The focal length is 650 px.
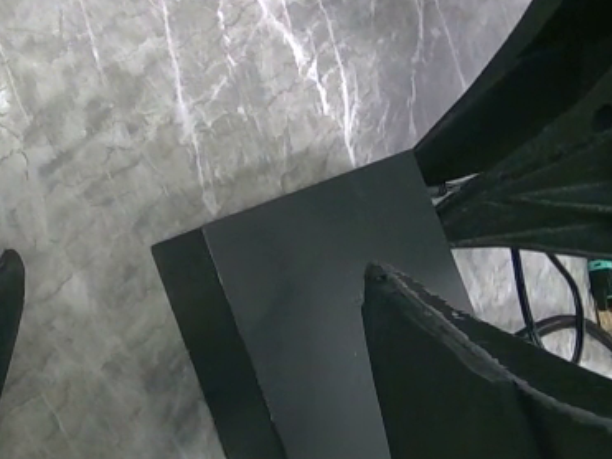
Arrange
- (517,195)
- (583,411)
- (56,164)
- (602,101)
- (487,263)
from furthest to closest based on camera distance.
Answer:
(487,263), (517,195), (602,101), (56,164), (583,411)

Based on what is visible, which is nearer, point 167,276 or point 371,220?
point 167,276

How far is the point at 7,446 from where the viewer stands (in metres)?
0.139

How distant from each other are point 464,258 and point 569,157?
0.098 meters

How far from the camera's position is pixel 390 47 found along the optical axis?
0.292 metres

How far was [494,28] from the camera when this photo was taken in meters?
0.377

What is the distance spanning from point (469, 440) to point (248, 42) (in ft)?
0.552

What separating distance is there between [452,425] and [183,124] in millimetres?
128

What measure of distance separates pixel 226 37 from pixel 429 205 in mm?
91

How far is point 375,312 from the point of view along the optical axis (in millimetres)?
144

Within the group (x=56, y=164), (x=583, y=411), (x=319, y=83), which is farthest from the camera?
(x=319, y=83)

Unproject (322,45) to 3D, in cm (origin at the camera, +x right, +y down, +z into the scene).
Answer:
(0.6, -7.3, 25.6)

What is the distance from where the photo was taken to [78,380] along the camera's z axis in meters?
0.154

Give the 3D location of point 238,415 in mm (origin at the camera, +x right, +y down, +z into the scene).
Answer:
(-18, 49, 171)

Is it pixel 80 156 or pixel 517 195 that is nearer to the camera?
pixel 80 156

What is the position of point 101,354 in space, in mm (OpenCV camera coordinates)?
(-52, 32, 160)

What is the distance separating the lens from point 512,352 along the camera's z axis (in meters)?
0.097

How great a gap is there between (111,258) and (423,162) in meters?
0.139

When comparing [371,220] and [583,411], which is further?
[371,220]

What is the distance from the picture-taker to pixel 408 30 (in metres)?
0.308

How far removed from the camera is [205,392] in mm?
180

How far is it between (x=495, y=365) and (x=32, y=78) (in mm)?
132

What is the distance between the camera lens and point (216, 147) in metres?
0.203
